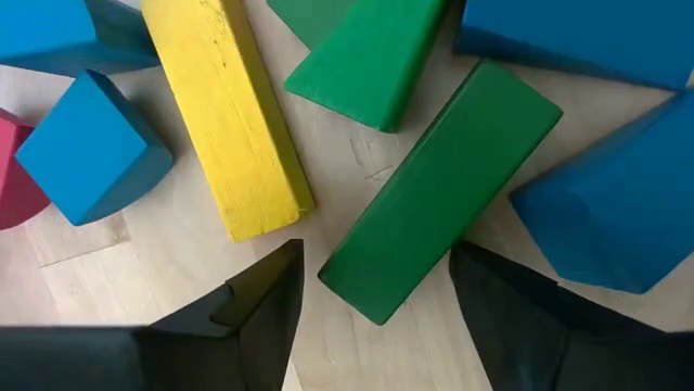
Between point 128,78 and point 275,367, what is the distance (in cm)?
10.5

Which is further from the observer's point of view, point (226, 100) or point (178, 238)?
point (178, 238)

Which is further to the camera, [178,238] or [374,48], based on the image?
[178,238]

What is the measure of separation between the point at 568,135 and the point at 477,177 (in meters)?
0.03

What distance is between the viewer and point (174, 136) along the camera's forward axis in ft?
0.39

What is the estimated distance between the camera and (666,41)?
79 mm

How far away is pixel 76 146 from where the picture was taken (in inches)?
3.95

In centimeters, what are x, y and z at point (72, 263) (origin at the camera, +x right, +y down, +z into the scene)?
(-10.8, 2.5, 13.5)

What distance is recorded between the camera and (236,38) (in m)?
0.10

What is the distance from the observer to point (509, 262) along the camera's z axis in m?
0.09

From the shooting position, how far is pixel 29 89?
0.413 feet

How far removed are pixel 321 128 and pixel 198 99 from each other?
35 millimetres

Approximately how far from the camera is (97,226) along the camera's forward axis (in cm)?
13.0

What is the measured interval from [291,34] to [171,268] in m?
0.09

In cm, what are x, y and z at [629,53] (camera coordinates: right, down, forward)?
(6.4, -3.3, 8.0)

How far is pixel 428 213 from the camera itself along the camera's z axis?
0.09 m

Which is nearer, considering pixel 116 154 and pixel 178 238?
pixel 116 154

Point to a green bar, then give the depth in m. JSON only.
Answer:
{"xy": [439, 191], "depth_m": 0.087}
